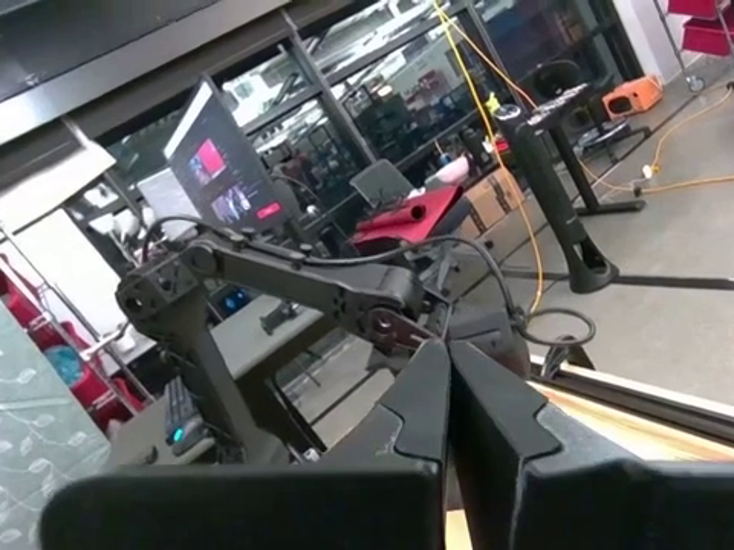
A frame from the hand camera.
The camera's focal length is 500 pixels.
Which is nearer to the camera, would you say: pixel (716, 115) or pixel (139, 317)? -> Pixel (139, 317).
Which is nearer to the camera, would you say: pixel (358, 362) or pixel (428, 303)? -> Pixel (428, 303).
Which is nearer to the camera, would you say: pixel (534, 408) or pixel (659, 217)? -> Pixel (534, 408).
What depth does the camera see pixel (630, 262) at? -> 2.42 metres.
